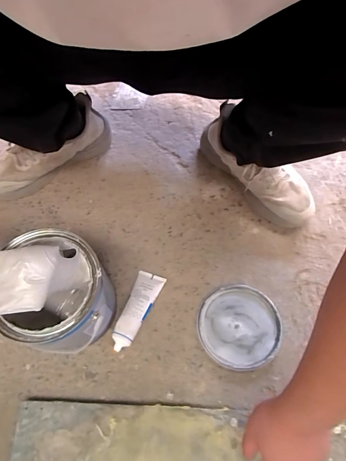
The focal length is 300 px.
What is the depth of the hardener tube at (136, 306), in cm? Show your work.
Edge pixels: (156, 275), (114, 351)
Physical size ≈ 15.2 cm
Size in pixels = √((156 − 114)² + (351 − 275)²) = 87 px
Distance = focal length × physical size ÷ size in pixels = 300 × 15.2 ÷ 87 = 52.4 cm
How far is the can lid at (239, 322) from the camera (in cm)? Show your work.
Edge pixels: (239, 284), (239, 372)
Physical size ≈ 15.4 cm
Size in pixels = 372 − 284 = 88 px
Distance = focal length × physical size ÷ size in pixels = 300 × 15.4 ÷ 88 = 52.5 cm
